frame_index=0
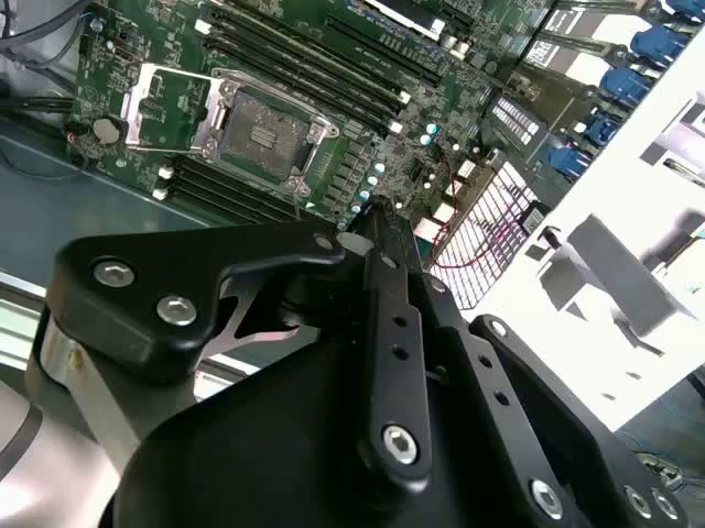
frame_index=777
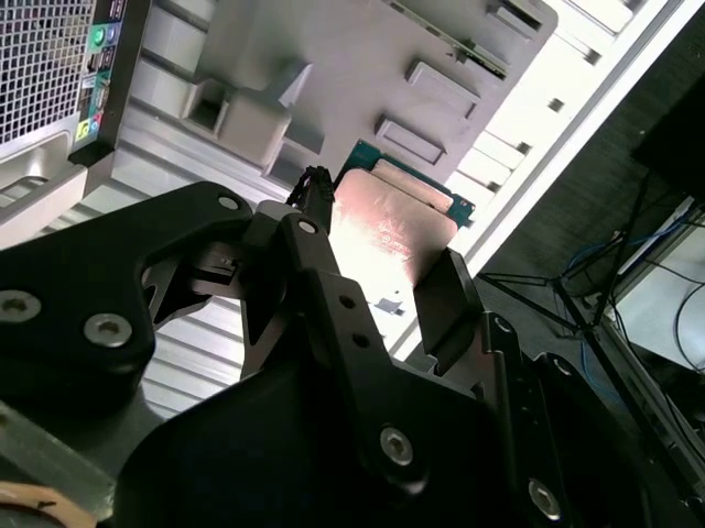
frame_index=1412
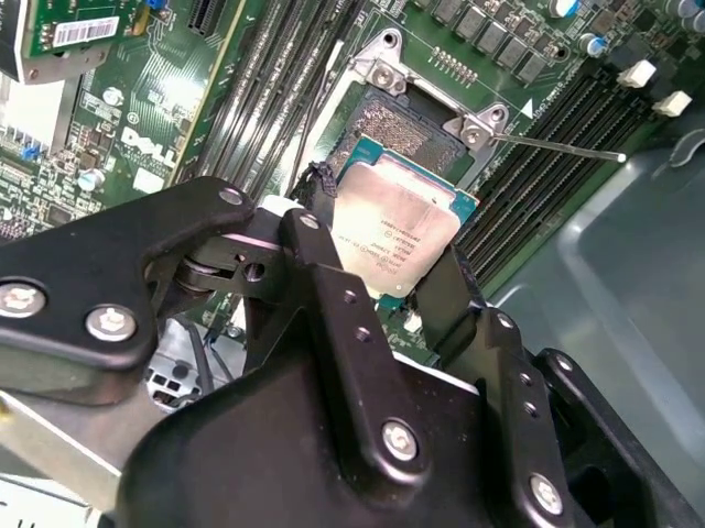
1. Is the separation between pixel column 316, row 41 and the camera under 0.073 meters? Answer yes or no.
no
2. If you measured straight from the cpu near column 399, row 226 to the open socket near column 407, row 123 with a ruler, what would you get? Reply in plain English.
Roughly 0.066 meters in a straight line.
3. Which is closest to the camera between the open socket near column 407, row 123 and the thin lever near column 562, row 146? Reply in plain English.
The thin lever, it seems.
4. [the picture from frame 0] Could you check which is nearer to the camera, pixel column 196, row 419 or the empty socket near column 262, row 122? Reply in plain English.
Pixel column 196, row 419, I think.
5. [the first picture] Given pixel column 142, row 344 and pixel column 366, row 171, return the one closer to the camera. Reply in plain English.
pixel column 142, row 344
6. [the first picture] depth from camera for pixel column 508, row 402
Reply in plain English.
It's about 0.085 meters away.
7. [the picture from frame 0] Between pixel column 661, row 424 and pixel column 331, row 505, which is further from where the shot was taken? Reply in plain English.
Pixel column 661, row 424 is deeper.
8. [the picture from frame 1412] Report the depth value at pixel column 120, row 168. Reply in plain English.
That's 0.213 meters.
